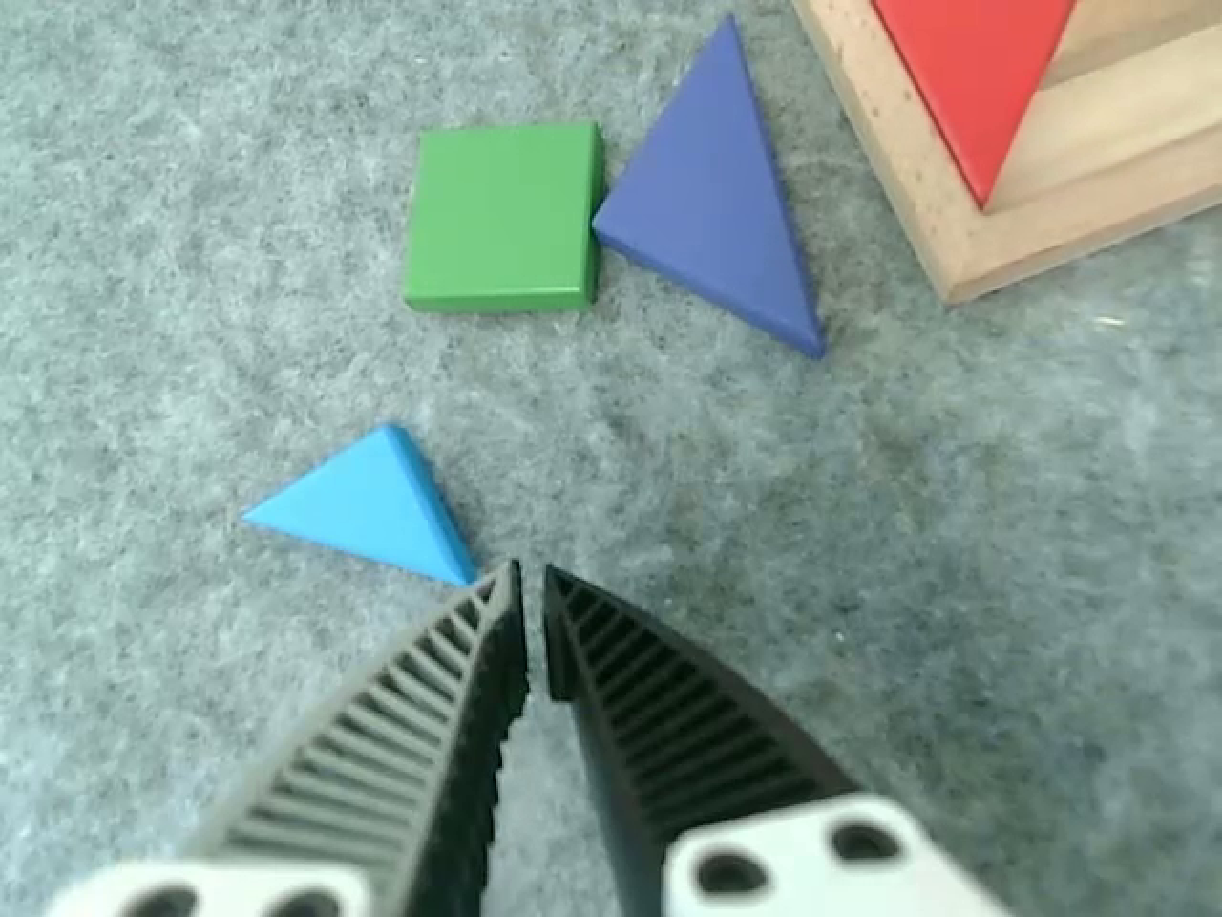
To grasp the green square, the gripper must open about 35mm.
The green square lies at roughly 161mm from the camera.
From where the picture was taken, the dark blue triangle at pixel (716, 191) is about 155mm away.
